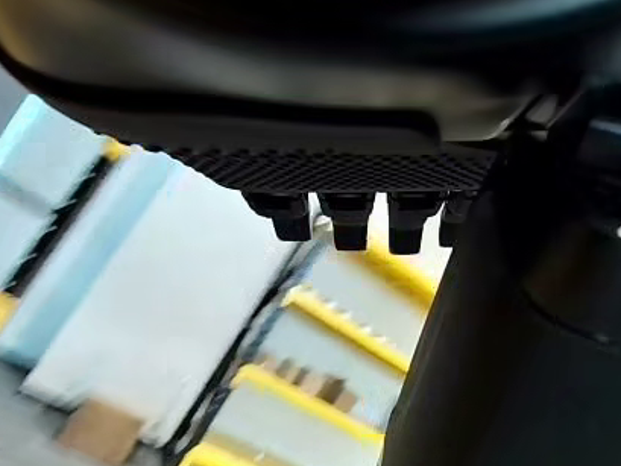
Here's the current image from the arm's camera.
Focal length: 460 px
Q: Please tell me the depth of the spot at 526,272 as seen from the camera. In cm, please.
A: 6.4
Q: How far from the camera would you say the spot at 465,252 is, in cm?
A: 7.7
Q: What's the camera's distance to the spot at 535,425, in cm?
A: 6.6
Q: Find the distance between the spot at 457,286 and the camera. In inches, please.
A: 3.1
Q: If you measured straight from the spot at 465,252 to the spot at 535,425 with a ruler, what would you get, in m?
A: 0.030
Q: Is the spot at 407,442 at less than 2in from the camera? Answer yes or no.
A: No.
